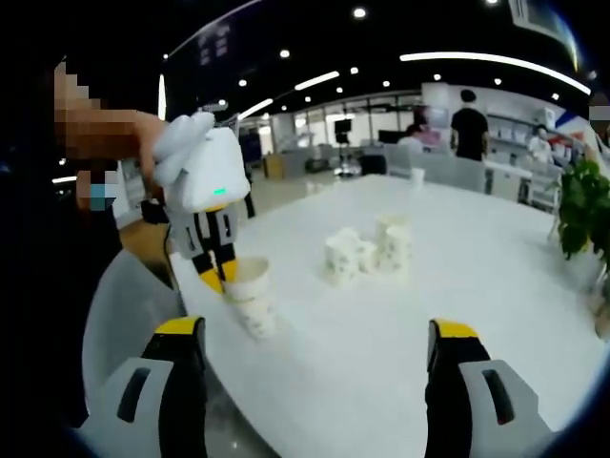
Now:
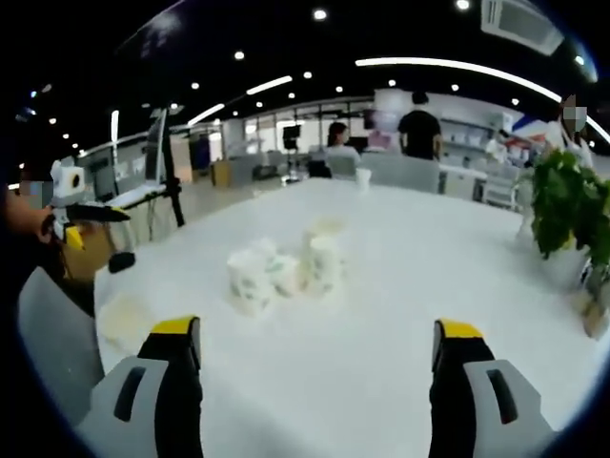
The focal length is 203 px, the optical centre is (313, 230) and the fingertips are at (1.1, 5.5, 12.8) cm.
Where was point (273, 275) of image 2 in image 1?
[358, 255]
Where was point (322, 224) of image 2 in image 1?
[388, 217]
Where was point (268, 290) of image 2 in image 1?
[354, 266]
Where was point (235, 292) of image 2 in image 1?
[330, 265]
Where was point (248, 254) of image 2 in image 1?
[339, 237]
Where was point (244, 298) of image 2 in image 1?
[337, 270]
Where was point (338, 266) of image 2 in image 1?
[405, 251]
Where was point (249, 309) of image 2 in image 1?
[338, 280]
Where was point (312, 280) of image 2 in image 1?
[384, 260]
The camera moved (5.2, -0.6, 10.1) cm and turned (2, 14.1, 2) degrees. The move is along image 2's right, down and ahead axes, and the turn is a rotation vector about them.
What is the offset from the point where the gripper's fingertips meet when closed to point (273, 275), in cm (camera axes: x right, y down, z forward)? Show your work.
Same point in image 1: (358, 255)
Lens distortion: too large to triangulate
Depth ≈ 28.8 cm
Right of the camera ≈ -5.9 cm
Down from the camera ≈ 6.5 cm
From the fingertips = (right, down, depth) - fingertips = (-5.9, 6.5, 28.8) - (1.1, 5.5, 12.8) = (-7.0, 1.0, 16.0) cm
Between the fingers? no
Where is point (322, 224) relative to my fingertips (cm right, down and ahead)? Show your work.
Same point in image 1: (388, 217)
Lens distortion: too large to triangulate
Depth ≈ 37.0 cm
Right of the camera = (x - centre x) × depth / focal length = (322 - 313) × 37.0 / 203 = 1.6 cm
Down from the camera = (y - centre y) × depth / focal length = (224 - 230) × 37.0 / 203 = -1.1 cm
From the fingertips = (right, down, depth) - fingertips = (1.6, -1.1, 37.0) - (1.1, 5.5, 12.8) = (0.5, -6.6, 24.2) cm
Between the fingers? no
